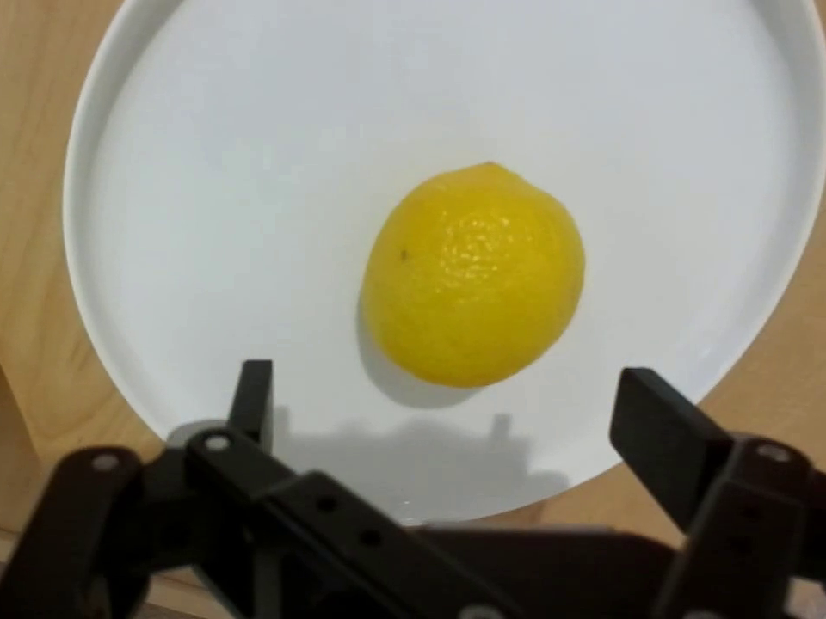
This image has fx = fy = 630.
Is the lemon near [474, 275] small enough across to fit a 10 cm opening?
Yes
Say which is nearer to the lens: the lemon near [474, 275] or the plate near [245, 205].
lemon
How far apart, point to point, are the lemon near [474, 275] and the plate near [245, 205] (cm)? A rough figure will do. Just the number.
8
